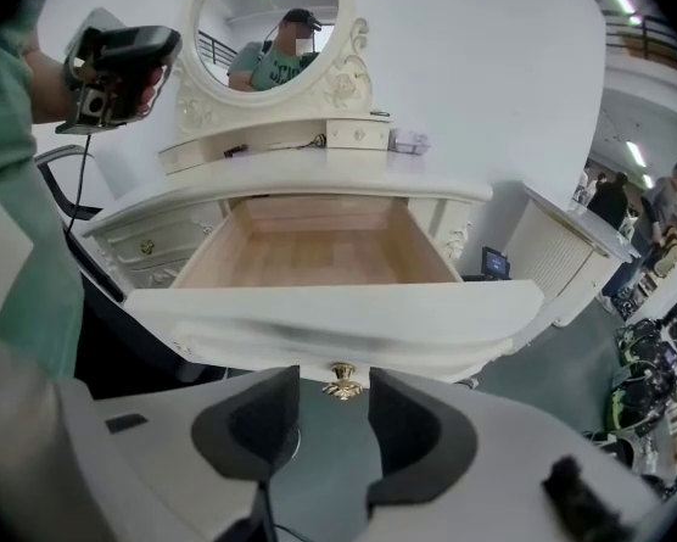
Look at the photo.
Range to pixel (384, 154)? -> ~43.6 cm.
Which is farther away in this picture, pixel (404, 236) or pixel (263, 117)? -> Pixel (263, 117).
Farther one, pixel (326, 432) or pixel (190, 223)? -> Pixel (326, 432).
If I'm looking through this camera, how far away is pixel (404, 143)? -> ~44.1 cm.
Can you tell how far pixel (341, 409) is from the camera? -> ~60.8 cm.
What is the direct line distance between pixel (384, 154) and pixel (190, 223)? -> ~48.2 cm.
